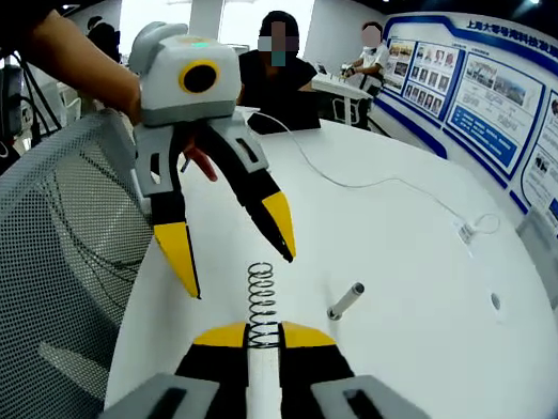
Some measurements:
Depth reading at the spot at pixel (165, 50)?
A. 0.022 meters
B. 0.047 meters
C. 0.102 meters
C
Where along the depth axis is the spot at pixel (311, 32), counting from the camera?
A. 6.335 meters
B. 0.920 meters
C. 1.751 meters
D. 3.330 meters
D
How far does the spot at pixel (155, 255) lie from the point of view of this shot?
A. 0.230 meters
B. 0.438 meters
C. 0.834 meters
A
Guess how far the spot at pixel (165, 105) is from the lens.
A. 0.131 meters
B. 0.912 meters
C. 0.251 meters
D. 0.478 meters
A
